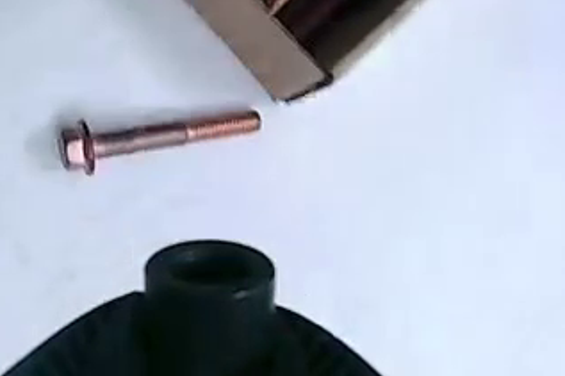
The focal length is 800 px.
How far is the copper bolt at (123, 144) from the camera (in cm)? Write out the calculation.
Real size ≈ 6.0 cm
Edge pixels: (60, 148), (223, 138)
Size in the image = sqrt((223 - 60)^2 + (148 - 138)^2) = 163 px
Distance from the camera = focal length * real size / size in the image = 800 * 6.0 / 163 = 29.4 cm
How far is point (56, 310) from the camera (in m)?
0.282
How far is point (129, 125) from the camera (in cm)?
29.1
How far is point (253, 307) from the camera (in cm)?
12.2
